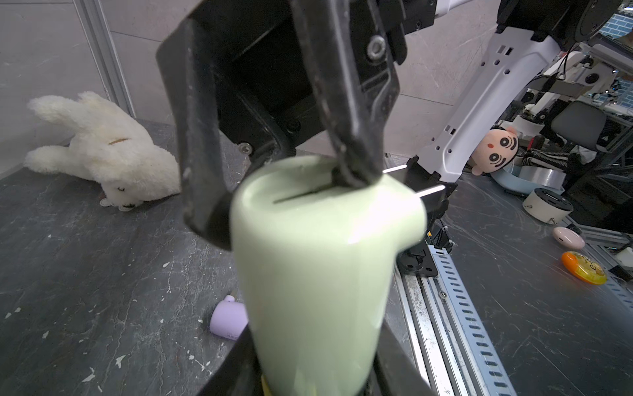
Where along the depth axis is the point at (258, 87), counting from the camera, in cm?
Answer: From the viewpoint of this photo, the point at (258, 87) is 10.4 cm away.
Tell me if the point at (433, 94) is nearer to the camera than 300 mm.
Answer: nope
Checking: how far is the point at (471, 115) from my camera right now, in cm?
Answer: The camera sees the point at (471, 115) at a depth of 30.7 cm.
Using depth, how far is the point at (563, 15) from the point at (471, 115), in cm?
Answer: Measured in 3D, the distance from the point at (563, 15) to the point at (471, 115) is 11.7 cm.
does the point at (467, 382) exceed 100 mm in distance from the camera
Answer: yep
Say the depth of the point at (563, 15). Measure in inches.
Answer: The range from the camera to the point at (563, 15) is 9.3 in.
